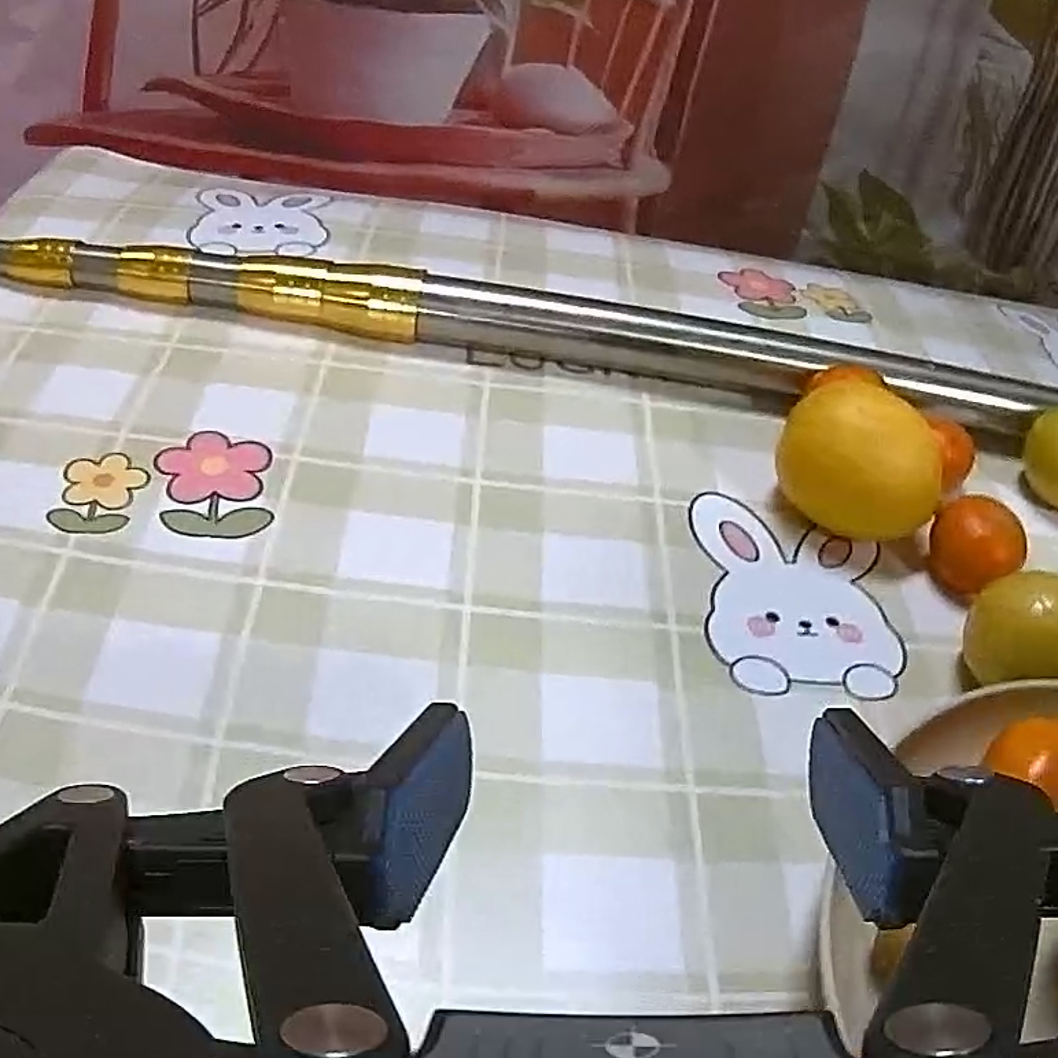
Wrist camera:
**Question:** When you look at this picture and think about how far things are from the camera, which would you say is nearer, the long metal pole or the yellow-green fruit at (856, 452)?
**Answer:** the yellow-green fruit

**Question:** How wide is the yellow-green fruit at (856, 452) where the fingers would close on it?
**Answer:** 0.063 meters

